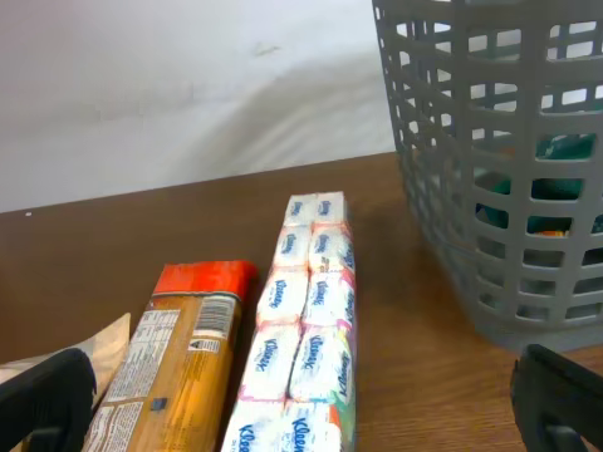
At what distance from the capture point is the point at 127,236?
528mm

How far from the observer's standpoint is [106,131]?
1.972 ft

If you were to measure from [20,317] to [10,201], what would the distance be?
1.085ft

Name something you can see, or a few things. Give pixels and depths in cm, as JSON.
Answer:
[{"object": "white wall", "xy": [163, 102], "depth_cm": 57.7}]

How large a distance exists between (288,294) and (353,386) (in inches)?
2.78

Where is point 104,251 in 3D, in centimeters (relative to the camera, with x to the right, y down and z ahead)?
(-23.9, 3.1, 50.3)

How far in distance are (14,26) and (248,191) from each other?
0.363 metres

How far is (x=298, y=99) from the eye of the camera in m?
0.572

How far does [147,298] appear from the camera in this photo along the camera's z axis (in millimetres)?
410

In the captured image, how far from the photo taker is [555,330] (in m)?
0.253

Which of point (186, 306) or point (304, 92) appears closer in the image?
point (186, 306)

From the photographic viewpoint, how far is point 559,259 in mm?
228

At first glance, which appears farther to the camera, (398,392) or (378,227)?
(378,227)

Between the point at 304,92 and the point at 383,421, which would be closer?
the point at 383,421

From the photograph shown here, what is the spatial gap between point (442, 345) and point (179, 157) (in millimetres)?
474

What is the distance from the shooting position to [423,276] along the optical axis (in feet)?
1.194

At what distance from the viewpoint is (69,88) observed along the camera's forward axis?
571 mm

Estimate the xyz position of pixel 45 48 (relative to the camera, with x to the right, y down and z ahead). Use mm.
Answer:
(-336, -234, 545)
